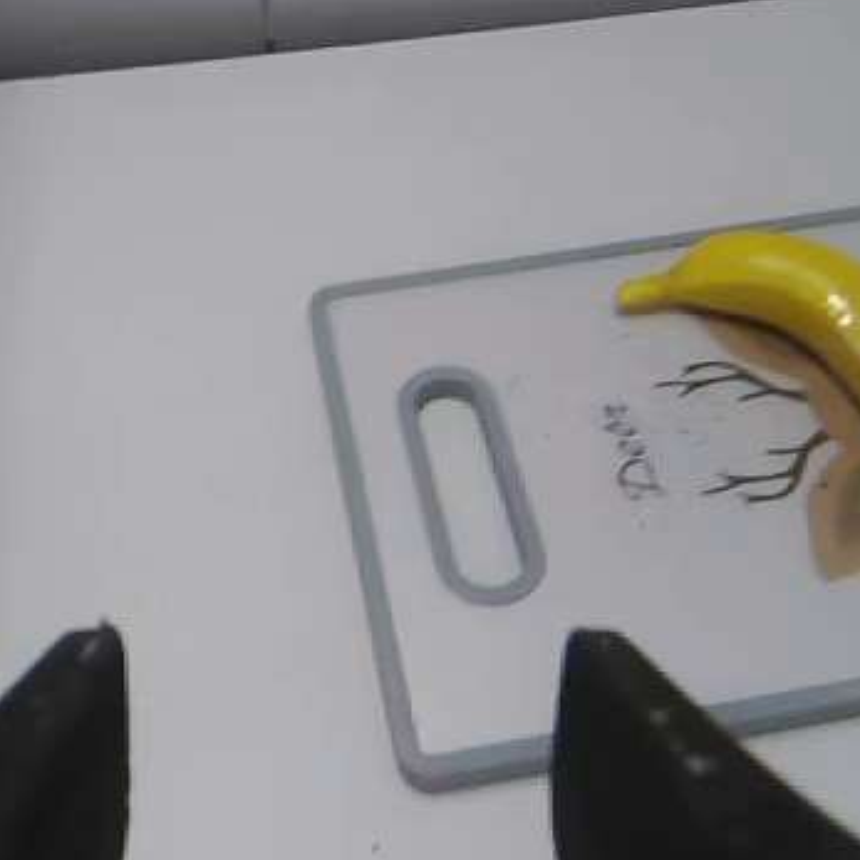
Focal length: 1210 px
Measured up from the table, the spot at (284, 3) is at 1.9 centimeters.
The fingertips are 27.2 centimeters off the table.
